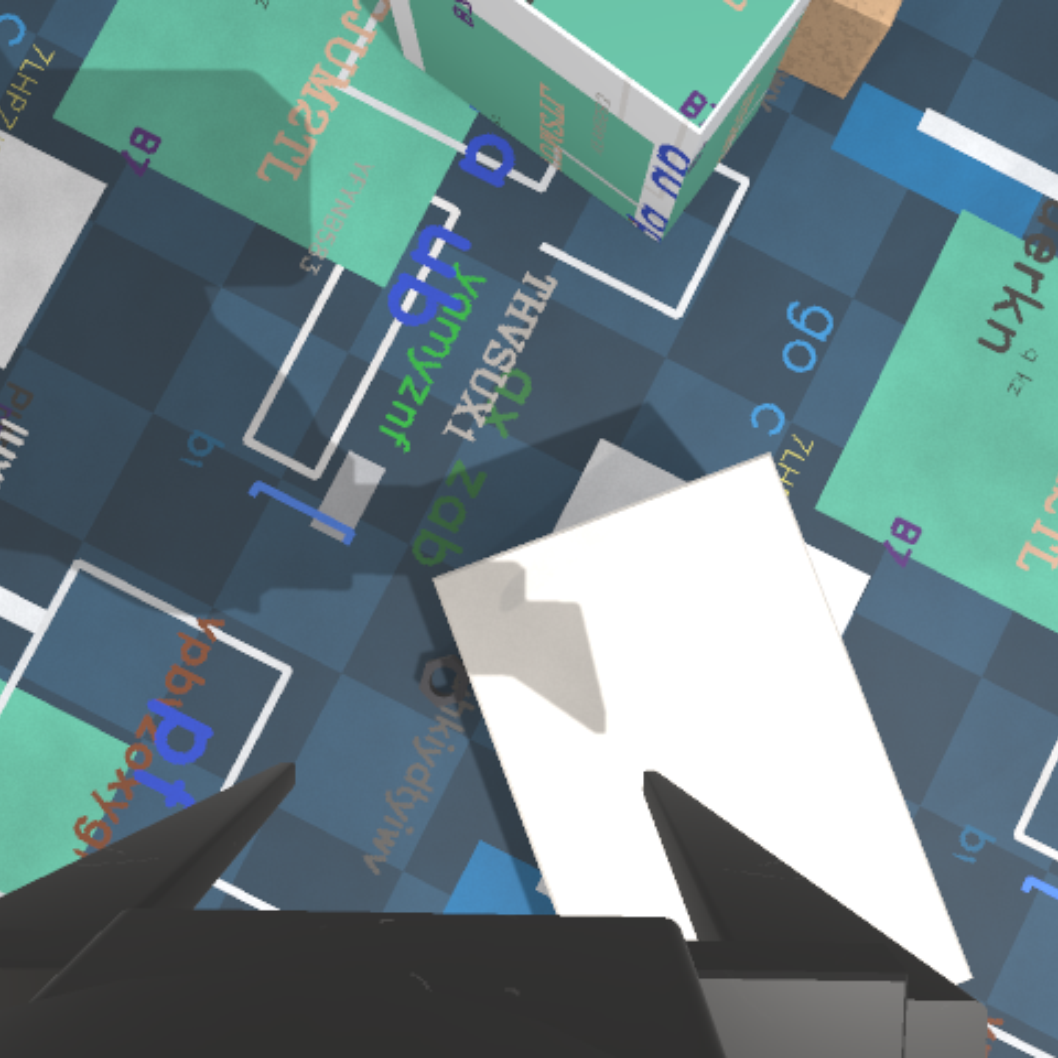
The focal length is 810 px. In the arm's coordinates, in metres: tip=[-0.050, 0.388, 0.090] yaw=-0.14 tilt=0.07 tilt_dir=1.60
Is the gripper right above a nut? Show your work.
Nut: pixel (433, 691)
Where the gripper would land: (495, 702)
Gap right in the image ≈ -0.018 m
Gap up in the image ≈ 0.004 m
Image right, in the arm's axes = (cos(yaw), sin(yaw)) = (cos(-0.14), sin(-0.14)) = (0.990, -0.140)
Image up, in the arm's axes = (-sin(yaw), cos(yaw)) = (0.140, 0.990)
Move = gap right × image right + gap up × image up = -0.018 × (0.990, -0.140) + 0.004 × (0.140, 0.990) = (-0.017, 0.006) m
New position = tip + move = (-0.050, 0.388) + (-0.017, 0.006) = (-0.067, 0.394) m
Distance to move = √((-0.017)² + 0.006²) = 0.018 m
Lined up (within 0.02 m)? 0.018 < 0.02, so yes
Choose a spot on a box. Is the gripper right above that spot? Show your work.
Box: pixel (693, 695)
Where the gripper would land: (495, 702)
Gap right in the image ≈ 0.046 m
Gap up in the image ≈ 0.013 m
Image right, in the arm's axes = (cos(yaw), sin(yaw)) = (cos(-0.14), sin(-0.14)) = (0.990, -0.140)
Image up, in the arm's axes = (-sin(yaw), cos(yaw)) = (0.140, 0.990)
Move = gap right × image right + gap up × image up = 0.046 × (0.990, -0.140) + 0.013 × (0.140, 0.990) = (0.047, 0.006) m
New position = tip + move = (-0.050, 0.388) + (0.047, 0.006) = (-0.003, 0.394) m
Distance to move = √(0.047² + 0.006²) = 0.047 m
Lined up (within 0.02 m)? 0.047 ≥ 0.02, so no
